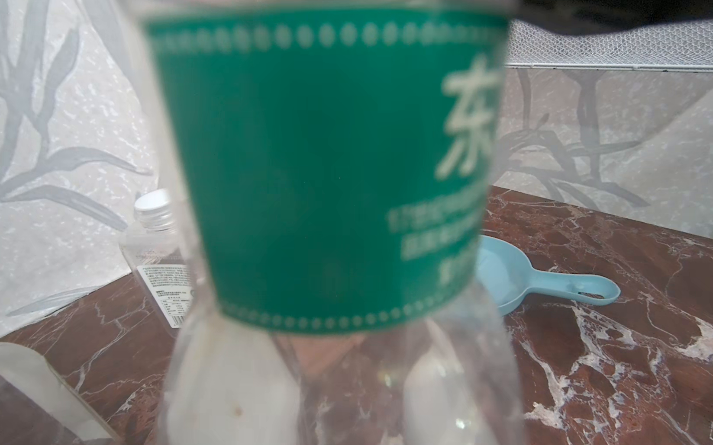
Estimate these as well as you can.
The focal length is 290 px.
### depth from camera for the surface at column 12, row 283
37.8 cm.

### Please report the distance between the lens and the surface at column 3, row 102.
33.7 cm.

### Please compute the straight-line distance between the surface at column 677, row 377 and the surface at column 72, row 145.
73.3 cm.

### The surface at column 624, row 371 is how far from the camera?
27.7 cm.

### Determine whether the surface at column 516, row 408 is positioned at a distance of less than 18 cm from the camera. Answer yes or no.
No.

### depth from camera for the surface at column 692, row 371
27.4 cm.

